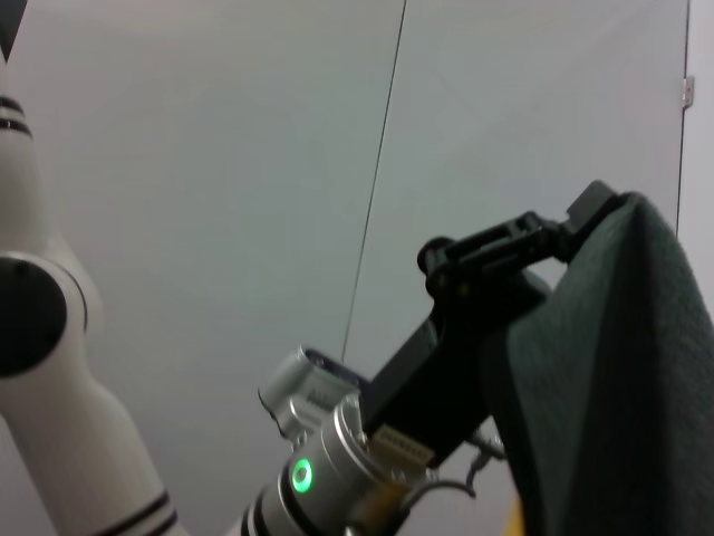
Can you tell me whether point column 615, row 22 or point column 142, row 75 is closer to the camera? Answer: point column 142, row 75
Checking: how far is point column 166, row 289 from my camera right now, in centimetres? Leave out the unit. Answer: 68.8
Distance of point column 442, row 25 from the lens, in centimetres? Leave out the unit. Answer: 84.5
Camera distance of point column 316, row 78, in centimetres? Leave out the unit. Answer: 78.2
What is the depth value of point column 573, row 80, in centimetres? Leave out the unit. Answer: 88.1
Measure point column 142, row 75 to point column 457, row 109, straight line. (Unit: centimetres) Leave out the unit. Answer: 36.5
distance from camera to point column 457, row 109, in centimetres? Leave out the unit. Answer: 82.6
